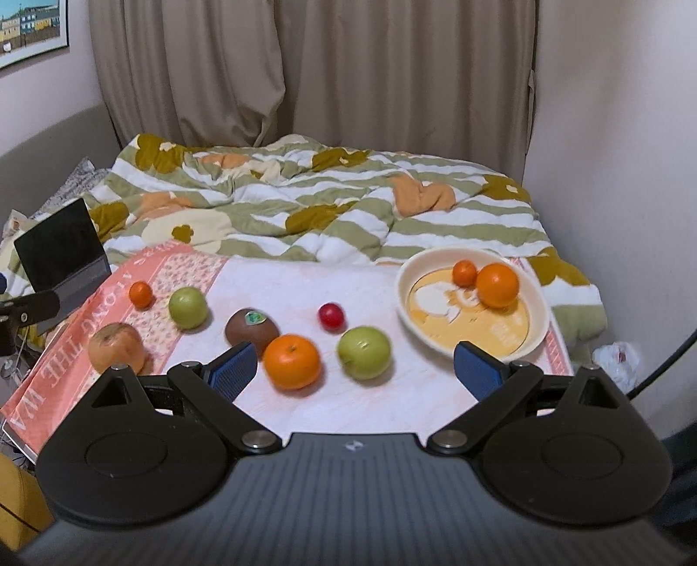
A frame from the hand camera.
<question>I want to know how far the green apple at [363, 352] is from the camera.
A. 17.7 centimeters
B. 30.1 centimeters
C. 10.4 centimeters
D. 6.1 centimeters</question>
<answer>B. 30.1 centimeters</answer>
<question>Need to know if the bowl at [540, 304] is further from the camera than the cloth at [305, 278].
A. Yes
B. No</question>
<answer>B. No</answer>
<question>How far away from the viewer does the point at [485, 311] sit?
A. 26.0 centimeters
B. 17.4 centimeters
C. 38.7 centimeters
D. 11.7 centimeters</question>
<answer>C. 38.7 centimeters</answer>
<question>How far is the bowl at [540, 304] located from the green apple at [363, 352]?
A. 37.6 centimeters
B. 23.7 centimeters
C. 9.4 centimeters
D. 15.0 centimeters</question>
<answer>B. 23.7 centimeters</answer>
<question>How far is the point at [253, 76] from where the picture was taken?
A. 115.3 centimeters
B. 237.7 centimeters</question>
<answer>A. 115.3 centimeters</answer>
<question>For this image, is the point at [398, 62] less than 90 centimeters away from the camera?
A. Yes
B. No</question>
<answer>B. No</answer>
